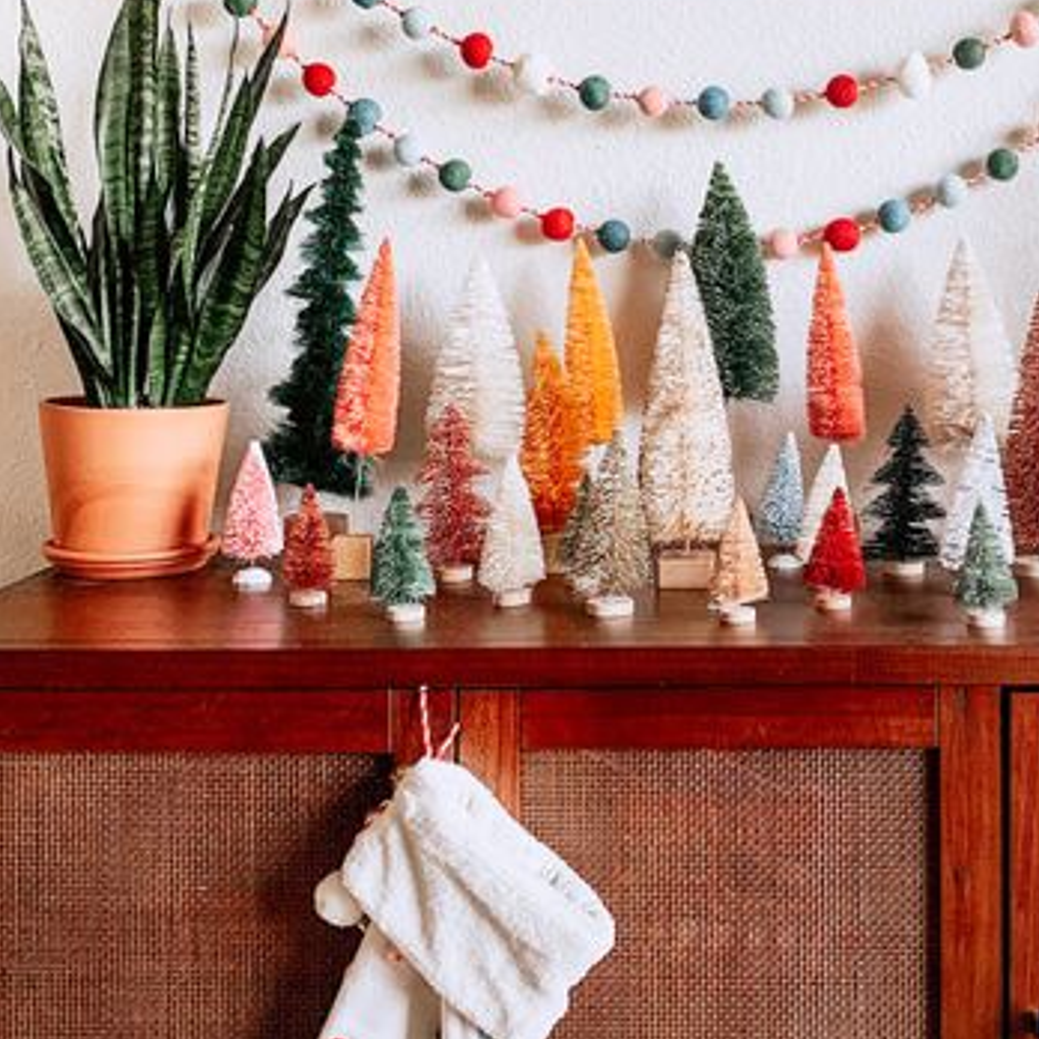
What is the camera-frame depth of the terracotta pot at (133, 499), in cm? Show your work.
Opposite edges: (42, 452), (224, 452)
Physical size across the view ≈ 17.9 cm
Apparent size = 224 - 42 = 182 px
Focal length ≈ 1650 px
Distance from the camera = focal length · physical size / apparent size = 1650 · 17.9 / 182 = 162.3 cm
